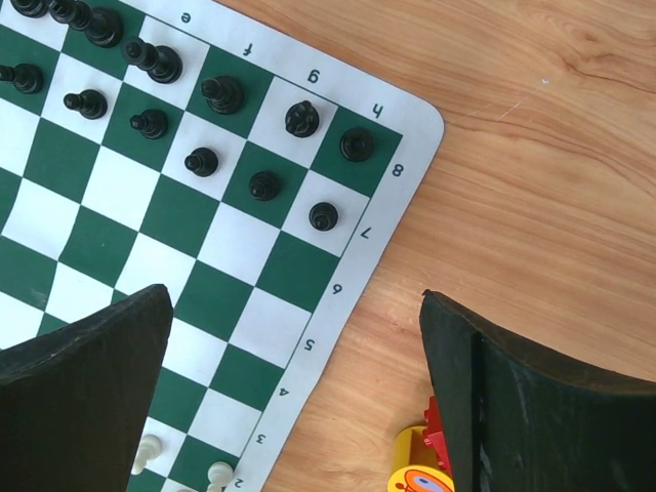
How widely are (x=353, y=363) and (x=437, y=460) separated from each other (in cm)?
6.8

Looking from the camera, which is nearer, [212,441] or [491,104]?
[491,104]

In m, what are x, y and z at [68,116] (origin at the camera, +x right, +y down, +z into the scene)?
(-0.144, -0.072, 0.236)

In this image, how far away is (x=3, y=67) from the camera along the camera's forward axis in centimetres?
21.4

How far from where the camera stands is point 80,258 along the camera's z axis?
253 mm

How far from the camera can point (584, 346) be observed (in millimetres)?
256

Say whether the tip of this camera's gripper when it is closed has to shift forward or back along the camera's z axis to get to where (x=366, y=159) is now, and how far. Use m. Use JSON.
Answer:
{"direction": "forward", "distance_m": 0.082}

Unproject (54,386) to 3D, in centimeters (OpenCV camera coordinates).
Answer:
(-5.2, 2.7, 8.1)

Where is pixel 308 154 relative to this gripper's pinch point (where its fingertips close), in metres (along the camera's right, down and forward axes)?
(0.001, -0.066, 0.087)

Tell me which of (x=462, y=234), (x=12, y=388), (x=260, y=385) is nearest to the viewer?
(x=12, y=388)

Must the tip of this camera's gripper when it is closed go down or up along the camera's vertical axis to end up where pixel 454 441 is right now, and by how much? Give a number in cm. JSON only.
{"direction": "down", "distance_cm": 3.3}

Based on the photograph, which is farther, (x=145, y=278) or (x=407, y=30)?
(x=145, y=278)

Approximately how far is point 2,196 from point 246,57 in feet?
0.54

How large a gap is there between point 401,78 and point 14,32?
20.8 centimetres

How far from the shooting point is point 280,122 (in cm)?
23.3

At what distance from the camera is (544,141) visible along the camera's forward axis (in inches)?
9.15

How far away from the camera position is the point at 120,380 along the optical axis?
4.24 inches

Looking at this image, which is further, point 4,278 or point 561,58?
point 4,278

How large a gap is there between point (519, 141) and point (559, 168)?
0.03 m

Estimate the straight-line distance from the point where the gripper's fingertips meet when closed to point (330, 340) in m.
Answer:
0.12

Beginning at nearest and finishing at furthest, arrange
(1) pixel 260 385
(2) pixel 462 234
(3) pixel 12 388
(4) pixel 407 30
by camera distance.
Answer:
(3) pixel 12 388 < (4) pixel 407 30 < (2) pixel 462 234 < (1) pixel 260 385

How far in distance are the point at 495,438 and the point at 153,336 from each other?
3.76 inches

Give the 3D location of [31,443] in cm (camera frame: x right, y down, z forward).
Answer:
(-5.1, 3.4, 7.4)

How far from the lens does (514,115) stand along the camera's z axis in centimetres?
23.0

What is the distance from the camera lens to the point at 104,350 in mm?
100

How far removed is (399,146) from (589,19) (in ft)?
0.36

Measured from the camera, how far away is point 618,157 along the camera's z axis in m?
0.23
